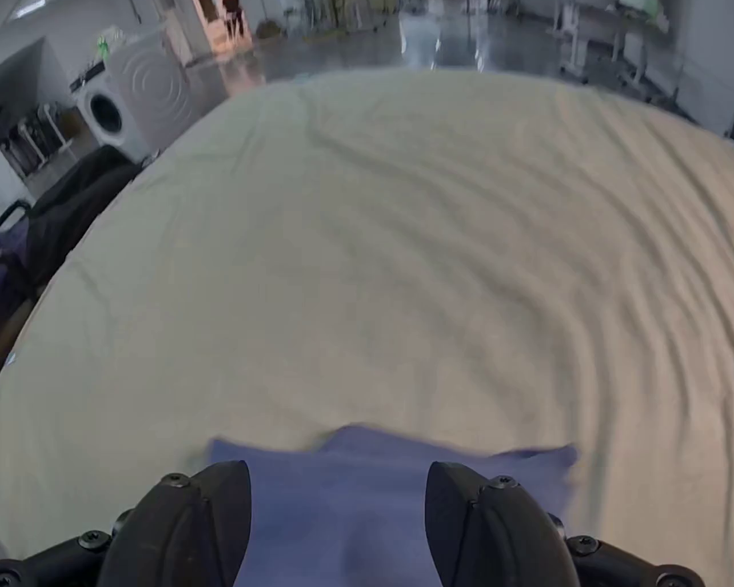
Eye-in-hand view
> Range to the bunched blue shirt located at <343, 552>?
Roughly 6.0 in from the viewpoint.
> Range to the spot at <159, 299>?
Roughly 12.5 in from the viewpoint.
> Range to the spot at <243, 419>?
Roughly 8.9 in from the viewpoint.
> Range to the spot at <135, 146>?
Roughly 66.2 in from the viewpoint.
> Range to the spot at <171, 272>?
Roughly 13.5 in from the viewpoint.
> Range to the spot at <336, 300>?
Roughly 11.3 in from the viewpoint.
